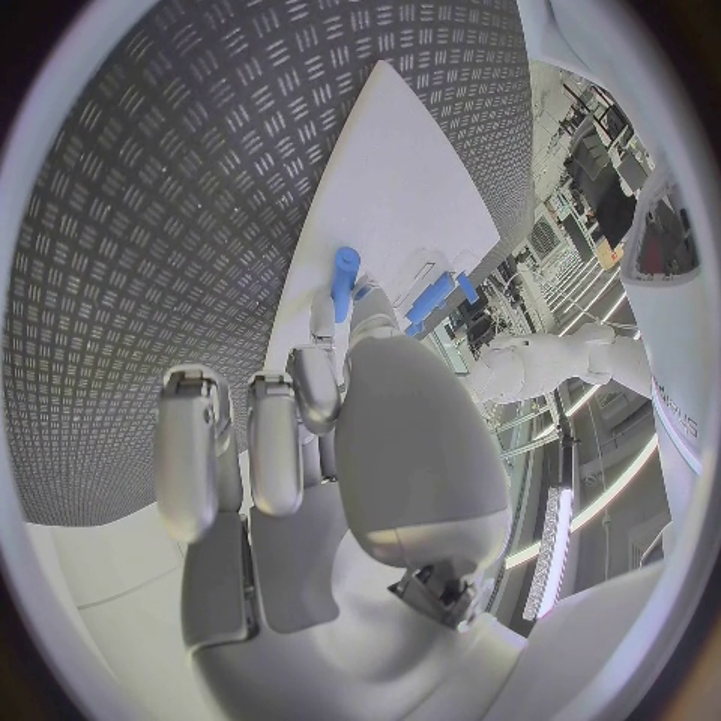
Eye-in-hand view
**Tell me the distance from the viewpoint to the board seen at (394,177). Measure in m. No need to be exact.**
0.09 metres

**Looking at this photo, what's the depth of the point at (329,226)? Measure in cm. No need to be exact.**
9 centimetres

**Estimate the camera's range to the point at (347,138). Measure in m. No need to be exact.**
0.06 metres

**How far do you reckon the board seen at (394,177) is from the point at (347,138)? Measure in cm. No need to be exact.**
4 centimetres

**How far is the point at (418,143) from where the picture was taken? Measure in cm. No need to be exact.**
8 centimetres

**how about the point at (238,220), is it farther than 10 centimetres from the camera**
no

